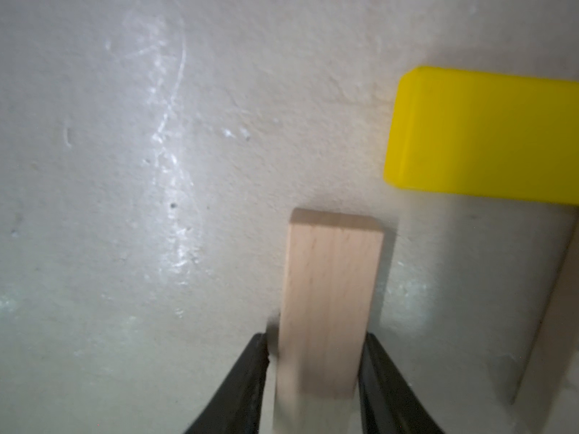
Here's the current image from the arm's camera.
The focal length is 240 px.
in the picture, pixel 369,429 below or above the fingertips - below
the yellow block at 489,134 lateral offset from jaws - 5cm right
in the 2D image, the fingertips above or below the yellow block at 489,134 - below
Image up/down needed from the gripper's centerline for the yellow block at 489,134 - up
